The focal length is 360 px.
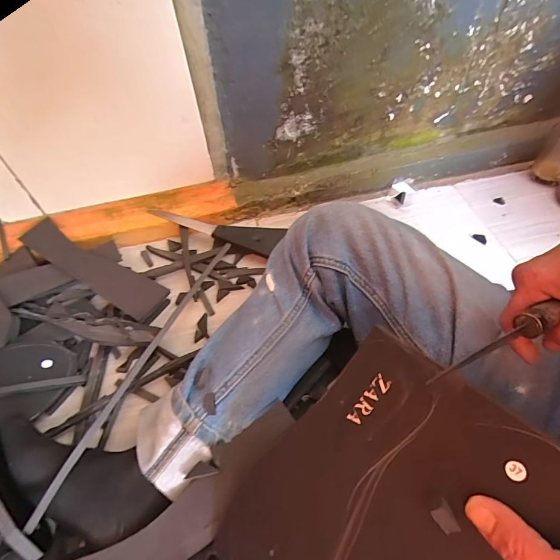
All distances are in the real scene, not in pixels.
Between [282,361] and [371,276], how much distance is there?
0.14 metres

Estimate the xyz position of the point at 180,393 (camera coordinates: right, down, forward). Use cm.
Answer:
(-11.0, 12.6, 40.5)

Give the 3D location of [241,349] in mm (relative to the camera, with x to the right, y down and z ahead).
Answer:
(-43, 78, 408)

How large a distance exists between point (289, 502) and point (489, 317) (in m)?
0.26

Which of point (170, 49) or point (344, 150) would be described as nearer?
point (170, 49)

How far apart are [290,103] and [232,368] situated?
43.8cm

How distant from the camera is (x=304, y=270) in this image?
409 millimetres

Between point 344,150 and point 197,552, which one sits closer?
point 197,552

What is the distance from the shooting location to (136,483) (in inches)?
14.44

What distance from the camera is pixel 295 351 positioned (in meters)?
0.41

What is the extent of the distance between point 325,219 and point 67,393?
402 millimetres

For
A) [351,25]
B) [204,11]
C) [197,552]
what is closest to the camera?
[197,552]

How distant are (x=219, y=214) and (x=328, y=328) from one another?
34.2 centimetres

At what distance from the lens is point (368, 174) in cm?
68.8

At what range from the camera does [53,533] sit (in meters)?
0.40

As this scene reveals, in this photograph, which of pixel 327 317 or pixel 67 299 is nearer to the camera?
pixel 327 317

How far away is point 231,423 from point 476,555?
0.25 meters

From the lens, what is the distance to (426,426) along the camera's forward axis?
25.4cm

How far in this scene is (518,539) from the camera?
19.5 centimetres

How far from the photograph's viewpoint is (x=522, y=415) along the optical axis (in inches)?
12.72

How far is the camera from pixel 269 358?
1.319ft

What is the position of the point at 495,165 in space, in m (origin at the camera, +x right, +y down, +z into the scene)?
(0.432, -0.230, 0.731)

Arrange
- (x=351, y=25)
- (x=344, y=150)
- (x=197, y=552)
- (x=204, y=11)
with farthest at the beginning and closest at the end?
(x=344, y=150)
(x=351, y=25)
(x=204, y=11)
(x=197, y=552)
